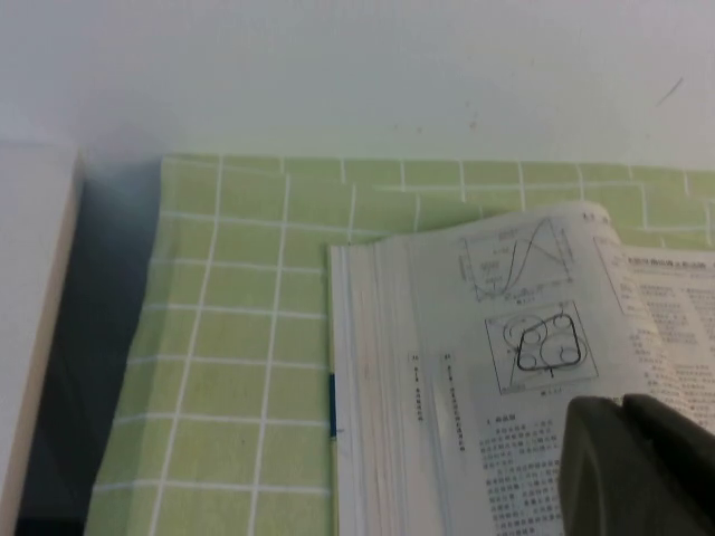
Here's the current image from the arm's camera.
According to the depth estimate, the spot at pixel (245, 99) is 21 in from the camera.
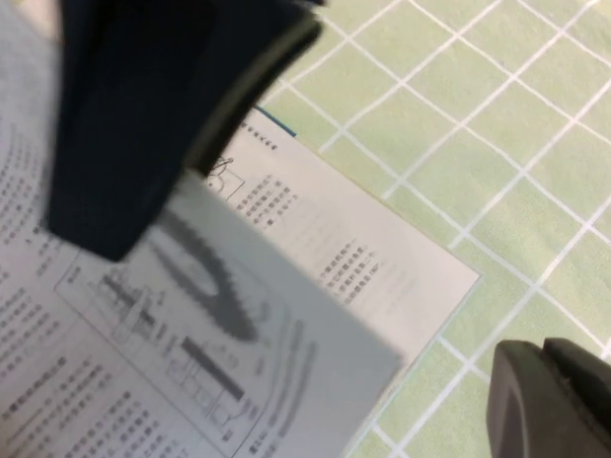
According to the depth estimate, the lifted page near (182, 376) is 10 in from the camera.
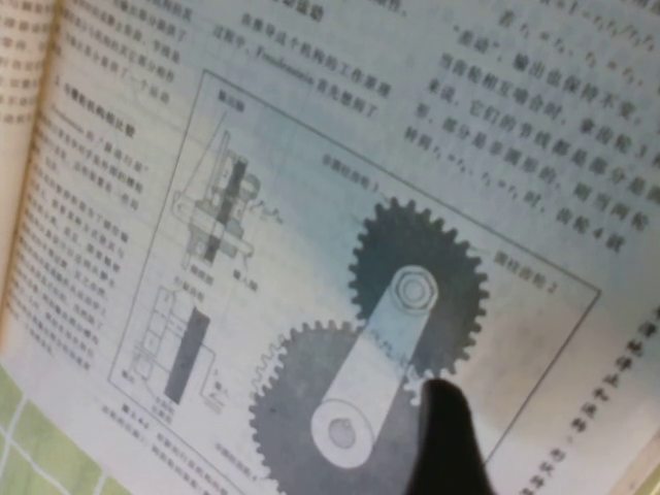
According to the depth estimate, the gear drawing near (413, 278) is 6 in from the camera.
